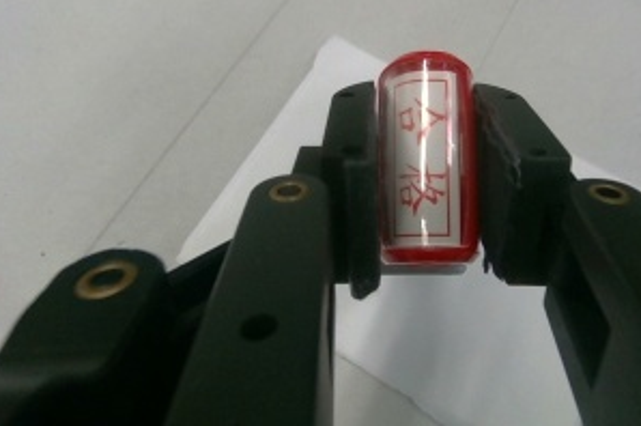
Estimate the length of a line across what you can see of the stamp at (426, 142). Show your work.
Actual size ≈ 4.9 cm
Opposite edges: (426, 52), (426, 270)
Size in the image = 270 - 52 = 218 px
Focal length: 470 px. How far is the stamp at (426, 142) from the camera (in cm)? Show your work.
Depth = focal length · actual size / size in the image = 470 · 4.9 / 218 = 10.6 cm
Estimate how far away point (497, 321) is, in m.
0.17
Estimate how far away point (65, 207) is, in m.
0.17
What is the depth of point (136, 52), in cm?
19.7
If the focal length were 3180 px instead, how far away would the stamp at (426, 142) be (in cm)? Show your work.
Depth = focal length · actual size / size in the image = 3180 · 4.9 / 218 = 71.5 cm
